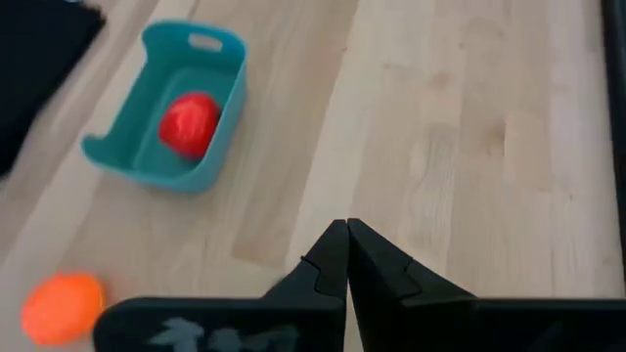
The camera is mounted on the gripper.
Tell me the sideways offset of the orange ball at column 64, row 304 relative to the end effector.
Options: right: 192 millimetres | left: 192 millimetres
left: 192 millimetres
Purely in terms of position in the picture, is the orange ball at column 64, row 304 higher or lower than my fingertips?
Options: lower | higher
lower
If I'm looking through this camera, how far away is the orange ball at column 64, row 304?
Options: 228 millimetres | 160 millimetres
228 millimetres
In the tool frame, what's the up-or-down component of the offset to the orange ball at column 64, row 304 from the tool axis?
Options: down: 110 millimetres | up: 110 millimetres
down: 110 millimetres
